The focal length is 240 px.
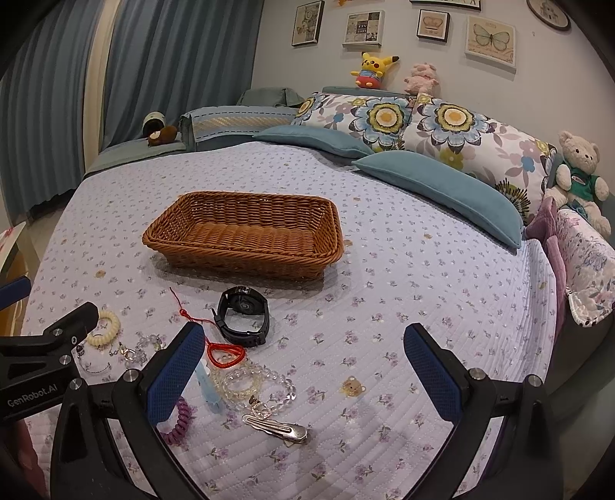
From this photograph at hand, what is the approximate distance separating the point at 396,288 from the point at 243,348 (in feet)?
0.758

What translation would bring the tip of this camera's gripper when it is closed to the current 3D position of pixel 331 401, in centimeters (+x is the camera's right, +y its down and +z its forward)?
(2.1, 9.6, 5.6)

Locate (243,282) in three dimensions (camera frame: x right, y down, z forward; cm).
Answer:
(-8.7, 3.6, 32.1)

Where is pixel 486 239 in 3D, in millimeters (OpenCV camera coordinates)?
(494, -47, 510)

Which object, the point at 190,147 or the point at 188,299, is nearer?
the point at 188,299

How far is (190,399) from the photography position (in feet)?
0.544

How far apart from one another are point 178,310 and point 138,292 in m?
0.075

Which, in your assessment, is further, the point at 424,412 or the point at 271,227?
the point at 271,227

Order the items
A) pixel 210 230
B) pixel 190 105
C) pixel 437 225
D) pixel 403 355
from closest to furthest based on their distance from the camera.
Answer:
1. pixel 403 355
2. pixel 210 230
3. pixel 437 225
4. pixel 190 105

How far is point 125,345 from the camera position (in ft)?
0.634

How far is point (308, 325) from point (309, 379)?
7.0cm

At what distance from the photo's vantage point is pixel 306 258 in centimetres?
27.6

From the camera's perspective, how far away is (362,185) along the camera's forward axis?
713mm

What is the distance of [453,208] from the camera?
0.602 meters

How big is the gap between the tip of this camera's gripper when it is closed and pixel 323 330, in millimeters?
140

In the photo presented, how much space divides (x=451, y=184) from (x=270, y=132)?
89.8 centimetres

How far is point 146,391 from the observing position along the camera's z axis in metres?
0.055

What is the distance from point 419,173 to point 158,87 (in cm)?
232.4

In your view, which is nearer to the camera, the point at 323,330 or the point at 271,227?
the point at 323,330

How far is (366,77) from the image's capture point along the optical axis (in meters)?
1.047

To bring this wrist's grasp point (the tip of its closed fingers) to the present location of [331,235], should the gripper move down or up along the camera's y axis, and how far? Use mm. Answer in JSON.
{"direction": "up", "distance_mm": 65}

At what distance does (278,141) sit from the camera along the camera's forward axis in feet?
3.520

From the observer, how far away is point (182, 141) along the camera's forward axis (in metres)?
1.300

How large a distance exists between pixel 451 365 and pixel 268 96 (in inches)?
85.23

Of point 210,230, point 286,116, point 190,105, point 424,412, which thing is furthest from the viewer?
point 190,105

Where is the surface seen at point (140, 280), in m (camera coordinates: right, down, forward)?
(-0.240, 0.036, 0.279)

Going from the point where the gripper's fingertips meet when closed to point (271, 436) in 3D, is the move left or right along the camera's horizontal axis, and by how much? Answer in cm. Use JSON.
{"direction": "left", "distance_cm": 3.0}
